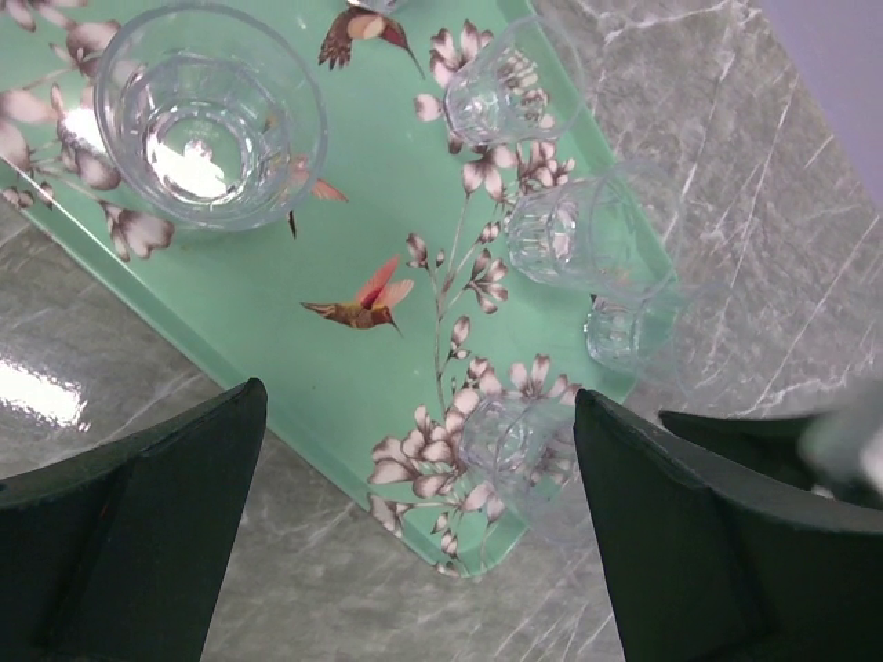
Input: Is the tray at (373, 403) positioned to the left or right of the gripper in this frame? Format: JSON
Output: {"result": "left"}
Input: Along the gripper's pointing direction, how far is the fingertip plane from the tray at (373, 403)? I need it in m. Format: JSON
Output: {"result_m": 0.106}
